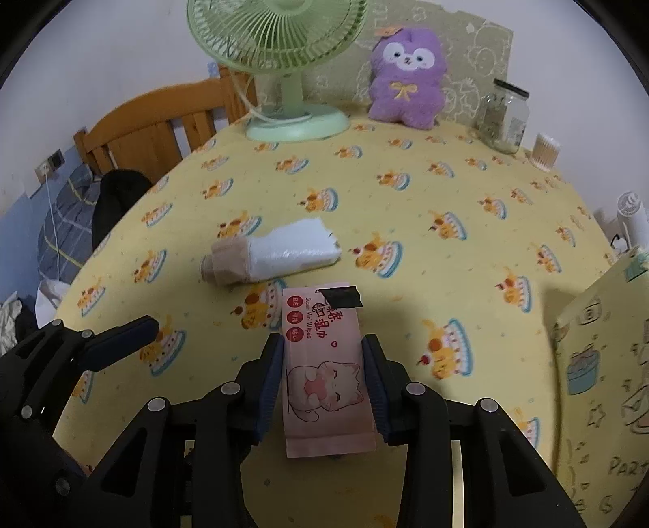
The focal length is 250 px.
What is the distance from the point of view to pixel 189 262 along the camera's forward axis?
0.180 m

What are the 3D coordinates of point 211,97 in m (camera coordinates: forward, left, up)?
(0.451, 0.271, 0.444)

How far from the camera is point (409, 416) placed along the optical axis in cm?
6.8

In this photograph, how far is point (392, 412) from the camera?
7.0cm

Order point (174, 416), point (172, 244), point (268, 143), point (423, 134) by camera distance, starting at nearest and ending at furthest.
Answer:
point (174, 416) < point (172, 244) < point (268, 143) < point (423, 134)

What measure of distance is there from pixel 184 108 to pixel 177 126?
0.280 feet

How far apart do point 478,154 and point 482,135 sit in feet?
0.320

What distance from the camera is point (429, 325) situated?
14.1cm

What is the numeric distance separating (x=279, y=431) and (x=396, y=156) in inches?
12.20

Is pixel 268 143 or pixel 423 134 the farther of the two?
pixel 423 134

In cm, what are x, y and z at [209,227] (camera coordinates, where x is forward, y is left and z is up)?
(20.5, 10.1, 4.6)

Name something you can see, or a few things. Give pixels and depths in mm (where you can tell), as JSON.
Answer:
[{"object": "beige rolled cloth", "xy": [223, 266], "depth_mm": 149}, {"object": "purple plush toy", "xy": [408, 77], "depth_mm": 298}, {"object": "pink wet wipes pack", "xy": [325, 374], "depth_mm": 108}, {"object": "yellow printed bag", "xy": [600, 366]}, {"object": "wooden chair", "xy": [150, 130], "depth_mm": 538}, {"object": "glass jar", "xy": [505, 118]}]

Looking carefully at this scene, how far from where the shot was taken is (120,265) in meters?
0.182

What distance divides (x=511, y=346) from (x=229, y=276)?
0.627 ft

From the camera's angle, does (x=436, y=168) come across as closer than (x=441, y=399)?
No

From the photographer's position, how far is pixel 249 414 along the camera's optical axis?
70mm

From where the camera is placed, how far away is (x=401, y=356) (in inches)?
5.14

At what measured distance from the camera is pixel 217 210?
0.722 feet
